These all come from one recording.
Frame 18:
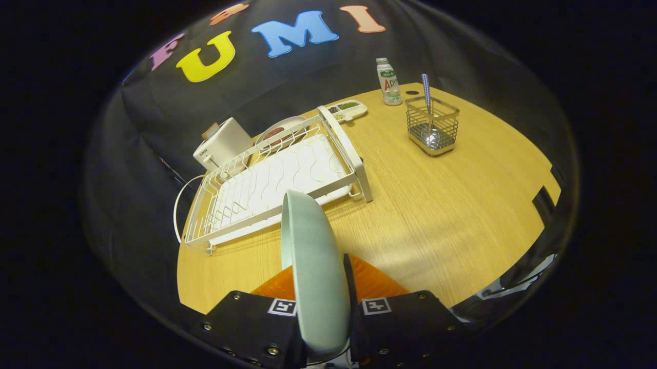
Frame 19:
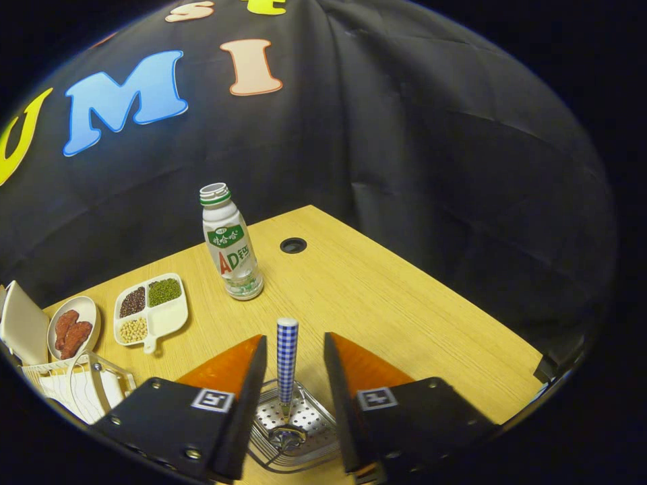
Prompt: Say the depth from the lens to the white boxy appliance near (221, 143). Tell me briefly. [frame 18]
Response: Its depth is about 37.8 centimeters.

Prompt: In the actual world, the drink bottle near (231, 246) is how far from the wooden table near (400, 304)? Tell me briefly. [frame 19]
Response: Straight line: 26.7 centimeters.

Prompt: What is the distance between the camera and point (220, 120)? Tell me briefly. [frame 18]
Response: Maybe 61.2 centimeters.

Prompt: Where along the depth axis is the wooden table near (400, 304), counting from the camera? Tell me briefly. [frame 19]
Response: About 31.8 centimeters.

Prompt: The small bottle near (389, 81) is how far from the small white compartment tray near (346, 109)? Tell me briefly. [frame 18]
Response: Estimated: 19.3 centimeters.

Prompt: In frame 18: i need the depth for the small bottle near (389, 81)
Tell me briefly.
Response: The small bottle near (389, 81) sits about 38.4 centimeters away.

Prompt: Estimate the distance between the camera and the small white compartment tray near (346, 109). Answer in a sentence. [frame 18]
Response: The small white compartment tray near (346, 109) sits about 52.4 centimeters away.

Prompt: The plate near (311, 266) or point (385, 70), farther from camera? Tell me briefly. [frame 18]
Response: The more distant is point (385, 70).

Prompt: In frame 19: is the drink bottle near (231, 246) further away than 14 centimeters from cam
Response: yes

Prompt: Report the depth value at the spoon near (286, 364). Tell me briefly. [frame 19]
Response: Depth: 11.2 centimeters.

